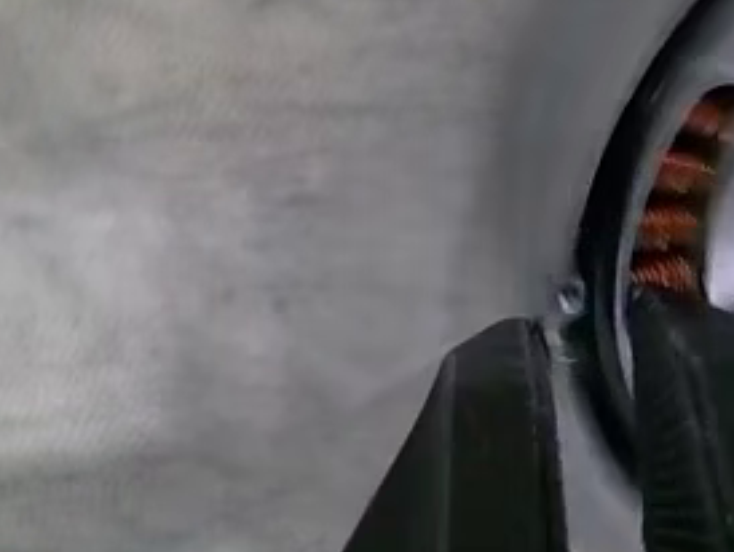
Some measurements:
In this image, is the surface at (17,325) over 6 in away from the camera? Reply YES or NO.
NO.
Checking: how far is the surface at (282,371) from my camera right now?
13.7 cm.
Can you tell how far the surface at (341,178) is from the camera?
13.1 cm.
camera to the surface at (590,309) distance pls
12.7 cm.
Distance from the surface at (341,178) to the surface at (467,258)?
1.9 cm.
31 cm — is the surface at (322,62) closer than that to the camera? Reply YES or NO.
YES.
